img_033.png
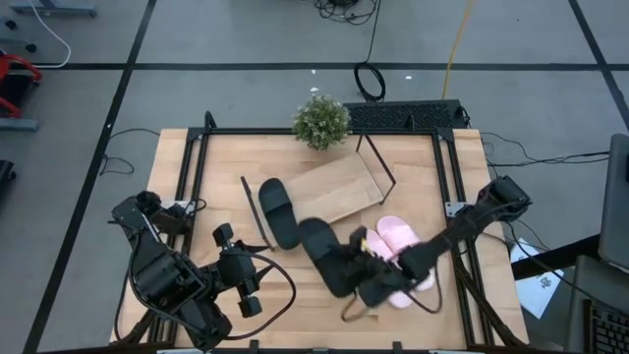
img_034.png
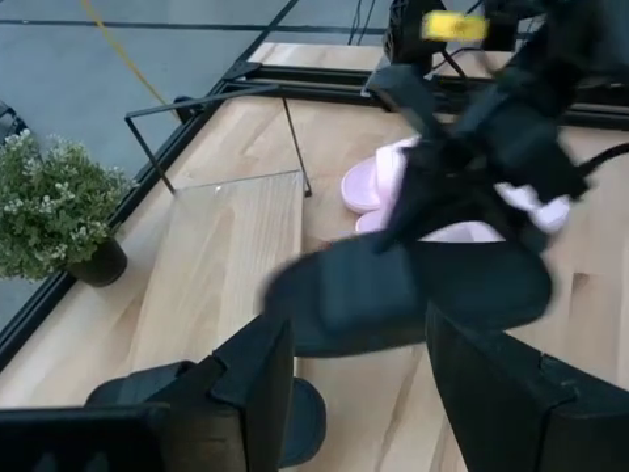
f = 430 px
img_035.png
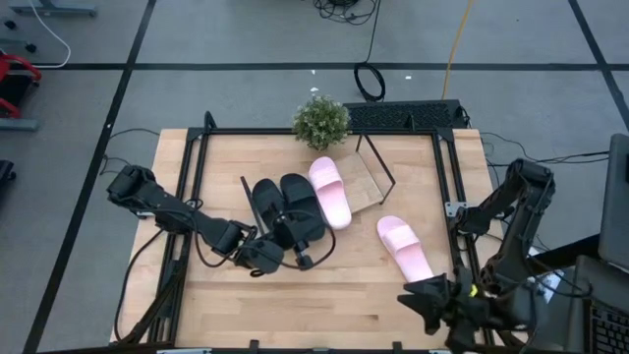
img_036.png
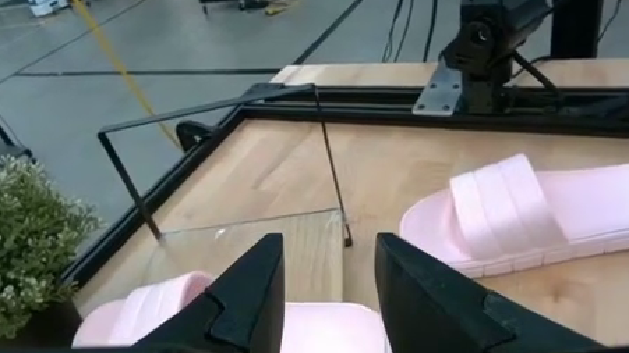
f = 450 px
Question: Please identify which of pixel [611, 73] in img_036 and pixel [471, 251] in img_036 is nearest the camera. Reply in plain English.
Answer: Pixel [471, 251] in img_036 sits closer.

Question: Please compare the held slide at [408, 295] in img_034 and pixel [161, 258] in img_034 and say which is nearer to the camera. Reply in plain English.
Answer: That's the held slide at [408, 295] in img_034.

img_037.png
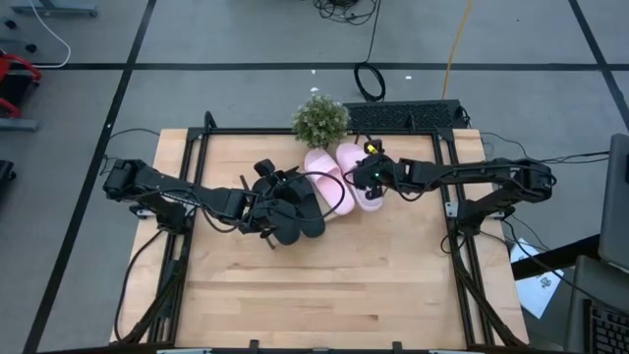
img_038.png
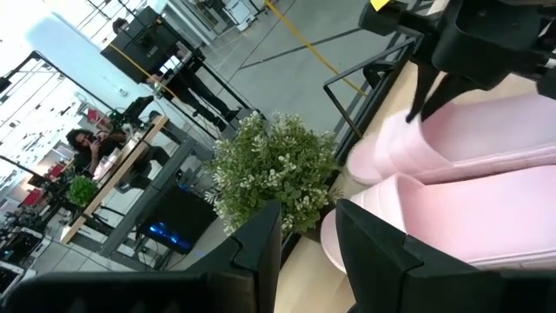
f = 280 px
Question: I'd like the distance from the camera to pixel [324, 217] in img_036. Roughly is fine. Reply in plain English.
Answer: The camera is 442 mm from pixel [324, 217] in img_036.

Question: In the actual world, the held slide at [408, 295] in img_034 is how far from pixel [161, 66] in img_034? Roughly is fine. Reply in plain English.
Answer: I'd say 2812 mm.

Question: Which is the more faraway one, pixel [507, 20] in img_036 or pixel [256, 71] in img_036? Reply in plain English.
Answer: Farther: pixel [256, 71] in img_036

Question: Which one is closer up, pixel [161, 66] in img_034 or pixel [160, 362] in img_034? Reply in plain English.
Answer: Pixel [160, 362] in img_034 is closer to the camera.

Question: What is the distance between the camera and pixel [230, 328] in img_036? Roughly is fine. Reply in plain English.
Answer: 62 mm or so.

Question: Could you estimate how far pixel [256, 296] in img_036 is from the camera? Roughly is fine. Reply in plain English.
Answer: It's about 72 mm away.

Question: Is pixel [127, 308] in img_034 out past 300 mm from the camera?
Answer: yes

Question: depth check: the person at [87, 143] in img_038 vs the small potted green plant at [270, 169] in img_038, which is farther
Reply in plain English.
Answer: The person is further.

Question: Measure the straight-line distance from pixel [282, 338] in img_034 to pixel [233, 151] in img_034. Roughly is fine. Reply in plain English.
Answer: My estimate is 682 mm.

